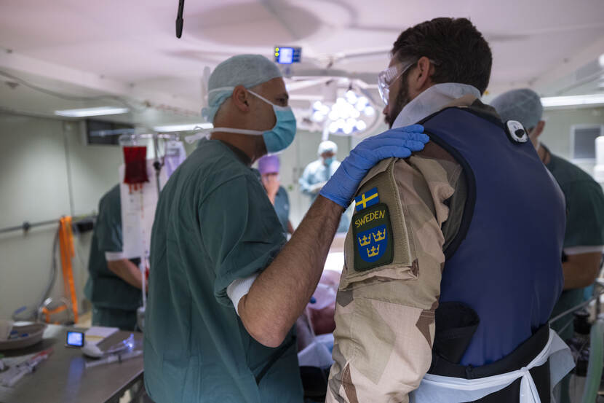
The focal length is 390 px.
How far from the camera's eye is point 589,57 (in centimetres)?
305

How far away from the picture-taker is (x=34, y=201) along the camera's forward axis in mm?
4348

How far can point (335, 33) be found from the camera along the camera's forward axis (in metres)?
2.48

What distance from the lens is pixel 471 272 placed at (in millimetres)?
754

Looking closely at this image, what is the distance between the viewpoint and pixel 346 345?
0.77m

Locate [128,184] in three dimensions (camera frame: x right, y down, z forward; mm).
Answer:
(-983, -99, 2191)

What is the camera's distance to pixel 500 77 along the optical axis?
3941 millimetres

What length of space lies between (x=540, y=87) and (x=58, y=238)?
18.8ft

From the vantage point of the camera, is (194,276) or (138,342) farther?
(138,342)

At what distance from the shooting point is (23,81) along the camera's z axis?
9.23 ft

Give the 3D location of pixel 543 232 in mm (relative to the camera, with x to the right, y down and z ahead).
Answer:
(518, 67, 830)

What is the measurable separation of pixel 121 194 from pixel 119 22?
944 mm

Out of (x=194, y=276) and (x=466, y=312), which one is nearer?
(x=466, y=312)

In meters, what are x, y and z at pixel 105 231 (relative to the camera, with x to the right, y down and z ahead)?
(-1.18, 0.18, 2.34)

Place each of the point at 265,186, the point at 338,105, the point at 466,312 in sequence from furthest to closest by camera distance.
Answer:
the point at 265,186 > the point at 338,105 > the point at 466,312

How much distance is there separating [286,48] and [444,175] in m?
1.59

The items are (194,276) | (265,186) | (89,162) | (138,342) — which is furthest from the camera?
(89,162)

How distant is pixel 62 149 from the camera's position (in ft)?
15.5

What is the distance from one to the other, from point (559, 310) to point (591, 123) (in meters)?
5.75

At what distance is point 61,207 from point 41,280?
87cm

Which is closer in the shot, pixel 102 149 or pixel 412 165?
pixel 412 165

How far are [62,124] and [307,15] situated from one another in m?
3.89

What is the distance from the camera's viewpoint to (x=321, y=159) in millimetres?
4859
